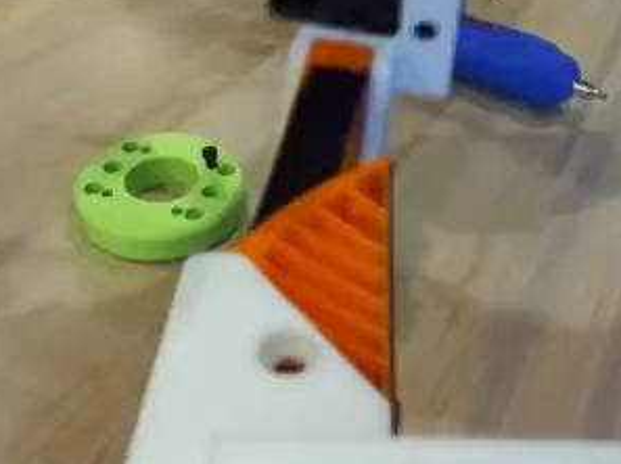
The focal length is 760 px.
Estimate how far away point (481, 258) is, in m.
0.41
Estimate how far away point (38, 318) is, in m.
0.35
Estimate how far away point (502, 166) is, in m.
0.48
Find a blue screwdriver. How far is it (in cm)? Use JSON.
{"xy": [511, 65], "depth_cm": 51.5}
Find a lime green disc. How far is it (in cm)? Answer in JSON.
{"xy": [159, 195], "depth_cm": 42.4}
